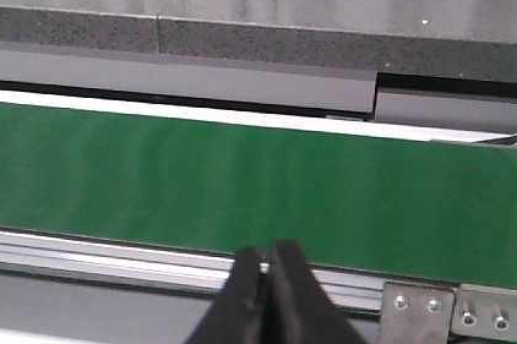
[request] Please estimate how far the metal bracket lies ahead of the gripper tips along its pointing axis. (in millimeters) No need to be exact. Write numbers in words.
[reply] one hundred forty-seven millimetres
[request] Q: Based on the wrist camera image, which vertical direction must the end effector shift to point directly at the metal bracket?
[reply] down
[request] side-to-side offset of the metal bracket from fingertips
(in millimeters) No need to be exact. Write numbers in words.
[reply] right by seventy-one millimetres
